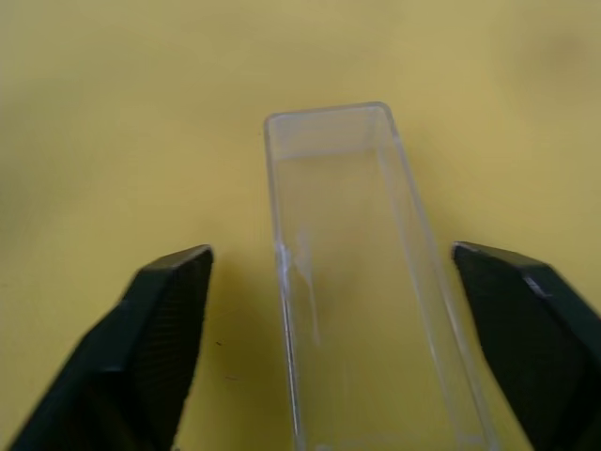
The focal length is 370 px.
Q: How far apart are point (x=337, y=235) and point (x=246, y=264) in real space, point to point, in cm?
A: about 2.8 cm
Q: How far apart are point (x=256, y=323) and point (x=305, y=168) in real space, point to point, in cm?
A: about 5.2 cm
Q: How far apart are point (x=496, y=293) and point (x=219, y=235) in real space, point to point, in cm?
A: about 7.4 cm
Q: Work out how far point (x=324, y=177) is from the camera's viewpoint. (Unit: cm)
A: about 12.0 cm
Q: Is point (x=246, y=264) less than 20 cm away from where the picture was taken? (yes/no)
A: yes
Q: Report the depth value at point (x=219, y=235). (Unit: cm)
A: about 11.0 cm
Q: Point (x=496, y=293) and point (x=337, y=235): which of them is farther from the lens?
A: point (x=337, y=235)
